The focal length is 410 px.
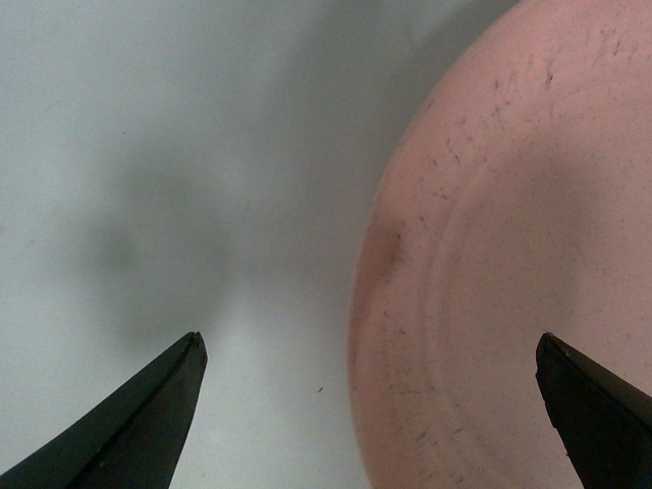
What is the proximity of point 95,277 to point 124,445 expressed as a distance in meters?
0.071

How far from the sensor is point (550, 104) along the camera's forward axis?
13.3 cm

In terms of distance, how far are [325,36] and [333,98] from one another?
0.064 ft

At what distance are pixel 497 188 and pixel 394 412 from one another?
8.0cm

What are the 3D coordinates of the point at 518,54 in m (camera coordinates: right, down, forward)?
(0.060, -0.062, 0.127)

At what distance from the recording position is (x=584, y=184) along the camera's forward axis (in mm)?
136

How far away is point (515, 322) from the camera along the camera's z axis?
0.447 ft

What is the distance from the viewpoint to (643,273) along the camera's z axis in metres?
0.140

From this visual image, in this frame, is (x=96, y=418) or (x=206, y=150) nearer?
(x=96, y=418)

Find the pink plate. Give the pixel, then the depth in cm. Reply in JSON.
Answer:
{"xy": [509, 256], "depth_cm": 13.5}

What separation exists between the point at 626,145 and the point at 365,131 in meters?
0.090

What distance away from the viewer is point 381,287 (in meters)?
0.129

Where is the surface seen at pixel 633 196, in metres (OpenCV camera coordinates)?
(0.106, -0.019, 0.138)

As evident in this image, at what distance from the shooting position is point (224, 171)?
126 millimetres

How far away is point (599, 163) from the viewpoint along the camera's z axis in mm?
137

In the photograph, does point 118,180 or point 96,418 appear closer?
point 96,418

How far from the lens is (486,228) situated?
134 mm
